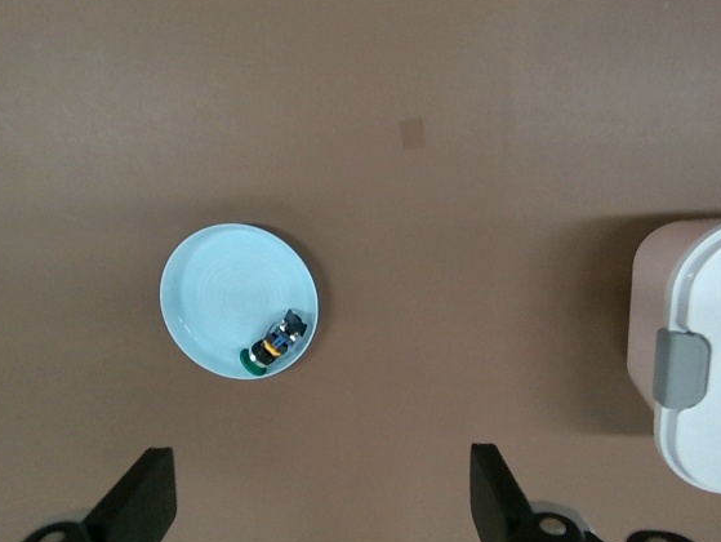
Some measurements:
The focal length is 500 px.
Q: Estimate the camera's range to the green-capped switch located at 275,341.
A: Looks like 54.9 cm.
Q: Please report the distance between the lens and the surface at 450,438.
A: I'd estimate 59.7 cm.
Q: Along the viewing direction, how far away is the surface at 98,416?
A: It's roughly 63.8 cm from the lens.
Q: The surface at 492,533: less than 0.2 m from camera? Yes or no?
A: Yes
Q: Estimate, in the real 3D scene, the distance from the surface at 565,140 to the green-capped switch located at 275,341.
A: That's roughly 36.9 cm.
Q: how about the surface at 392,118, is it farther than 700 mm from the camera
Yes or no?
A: No
